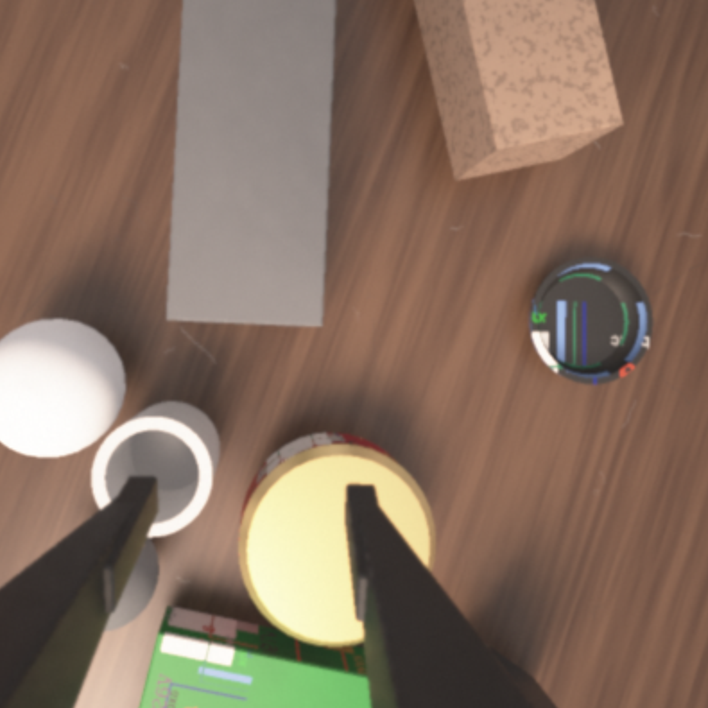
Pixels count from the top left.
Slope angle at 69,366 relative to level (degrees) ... 36 degrees
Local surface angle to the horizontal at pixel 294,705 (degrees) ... 0 degrees
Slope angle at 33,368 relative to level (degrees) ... 21 degrees
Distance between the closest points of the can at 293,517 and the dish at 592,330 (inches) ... 3.4 inches
